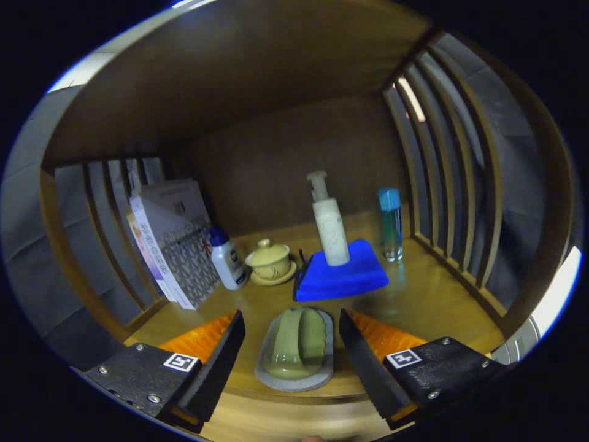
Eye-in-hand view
Q1. So how far is the green soap bar at (296, 342) from the grey oval dish at (270, 377)?
[1] 53 millimetres
[2] 115 millimetres
[3] 250 millimetres
[4] 24 millimetres
A1. 1

Q2. Which is nearest the camera out of the green soap bar at (296, 342) and the white pump bottle at (331, 230)?
[1] the green soap bar
[2] the white pump bottle
A2. 1

Q3. between the folded blue cloth at (340, 279) and the grey oval dish at (270, 377) which is further from camera
[1] the folded blue cloth
[2] the grey oval dish
A3. 1

Q4. The blue cap at (389, 199) further away than the wooden countertop at (429, 300)?
[1] No
[2] Yes
A4. 2

Q5. Report the depth value at the yellow lidded cup at (269, 259).
[1] 327 millimetres
[2] 461 millimetres
A5. 1

Q6. closest to cam between the point at (324, 218) and the wooden back wall at (283, 166)?
[1] the wooden back wall at (283, 166)
[2] the point at (324, 218)
A6. 2

Q7. distance from camera to the point at (278, 242)?
[1] 454 millimetres
[2] 963 millimetres
A7. 1

Q8. Guess how far the point at (215, 140) is from the lens.
[1] 943 millimetres
[2] 620 millimetres
[3] 1435 millimetres
[4] 408 millimetres
A8. 4

